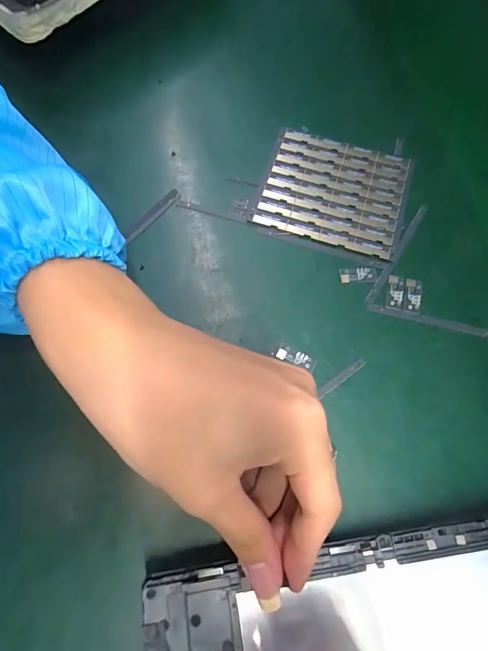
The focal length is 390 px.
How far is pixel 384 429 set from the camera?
0.24 m

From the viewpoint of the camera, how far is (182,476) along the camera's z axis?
157 millimetres

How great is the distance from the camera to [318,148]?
0.31 m

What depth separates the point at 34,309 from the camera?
162 millimetres

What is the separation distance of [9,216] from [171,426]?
0.11m

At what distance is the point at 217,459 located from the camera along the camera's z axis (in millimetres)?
155

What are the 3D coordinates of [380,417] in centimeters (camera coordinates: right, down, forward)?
(8.6, 5.8, 24.7)

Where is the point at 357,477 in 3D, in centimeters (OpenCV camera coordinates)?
(6.8, 9.1, 23.4)

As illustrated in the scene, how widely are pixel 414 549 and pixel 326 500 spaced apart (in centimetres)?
7.2

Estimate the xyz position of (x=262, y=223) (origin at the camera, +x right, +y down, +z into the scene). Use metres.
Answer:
(0.013, -0.075, 0.288)

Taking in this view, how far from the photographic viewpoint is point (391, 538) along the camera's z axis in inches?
7.89

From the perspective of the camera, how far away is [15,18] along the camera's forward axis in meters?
0.28

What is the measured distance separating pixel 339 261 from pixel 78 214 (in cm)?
17.4

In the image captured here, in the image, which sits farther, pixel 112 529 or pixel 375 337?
pixel 375 337

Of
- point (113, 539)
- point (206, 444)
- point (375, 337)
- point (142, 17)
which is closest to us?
point (206, 444)

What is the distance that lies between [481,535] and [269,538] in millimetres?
112

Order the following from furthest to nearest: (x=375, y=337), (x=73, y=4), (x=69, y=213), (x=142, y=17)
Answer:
(x=142, y=17), (x=73, y=4), (x=375, y=337), (x=69, y=213)

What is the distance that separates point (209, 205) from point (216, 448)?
20.0 centimetres

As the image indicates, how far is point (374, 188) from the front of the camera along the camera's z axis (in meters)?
0.30

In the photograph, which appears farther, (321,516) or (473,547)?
(473,547)

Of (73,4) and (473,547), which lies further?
(73,4)

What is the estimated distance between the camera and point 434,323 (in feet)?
0.88

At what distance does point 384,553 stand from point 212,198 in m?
0.25
